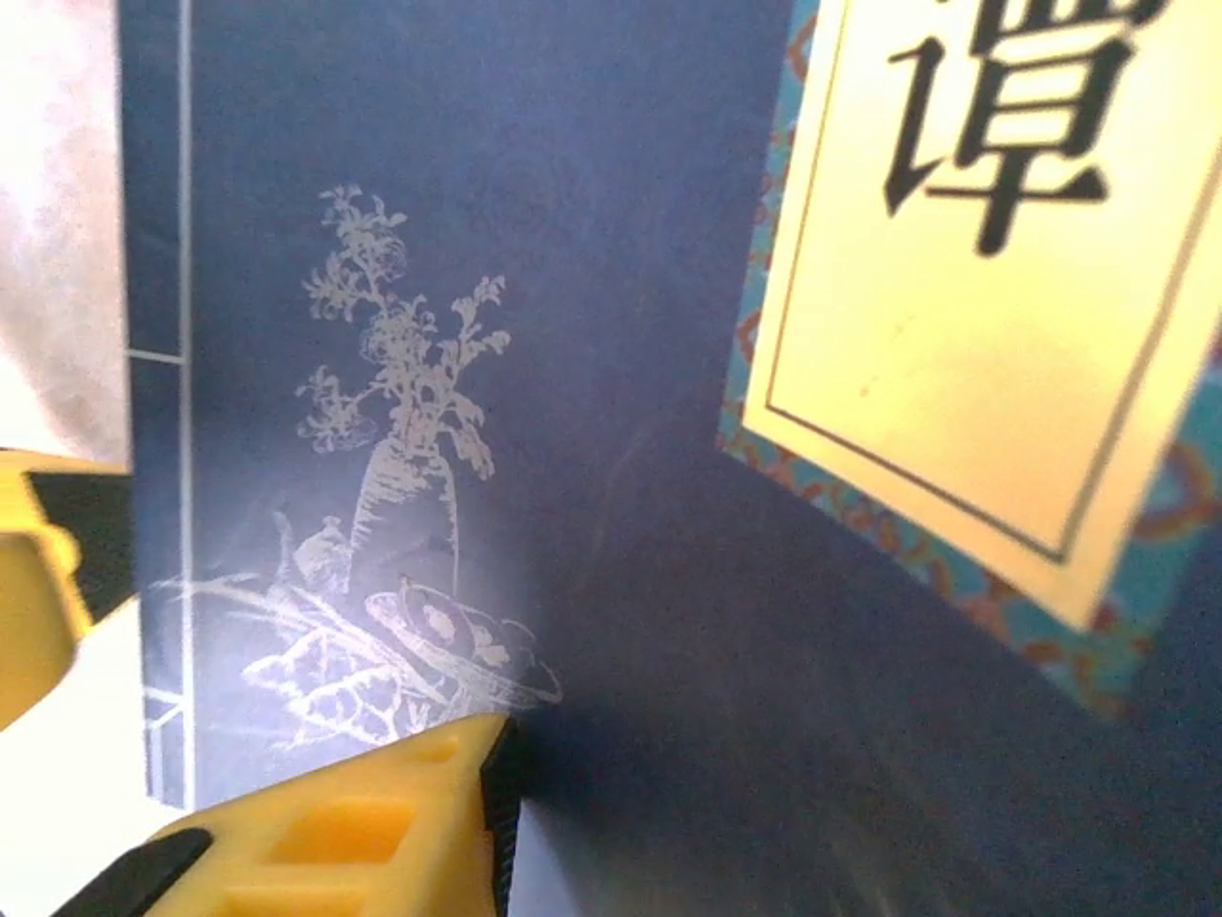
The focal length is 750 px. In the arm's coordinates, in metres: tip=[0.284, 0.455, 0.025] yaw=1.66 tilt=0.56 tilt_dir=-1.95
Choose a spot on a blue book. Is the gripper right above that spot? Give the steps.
Blue book: pixel (631, 383)
Where the gripper would land: (616, 750)
Offset right in the image ≈ 0.005 m
Offset up in the image ≈ 0.046 m
Image right, in the arm's axes = (cos(yaw), sin(yaw)) = (cos(1.66), sin(1.66)) = (-0.089, 0.996)
Image up, in the arm's axes = (-sin(yaw), cos(yaw)) = (-0.996, -0.089)
Move = offset right × image right + offset up × image up = 0.005 × (-0.089, 0.996) + 0.046 × (-0.996, -0.089) = (-0.046, 0.001) m
Goal = tip + move = (0.284, 0.455) + (-0.046, 0.001) = (0.238, 0.456) m
Distance to move = √((-0.046)² + 0.001²) = 0.046 m
Lined up (within 0.02 m)? 0.046 ≥ 0.02, so no
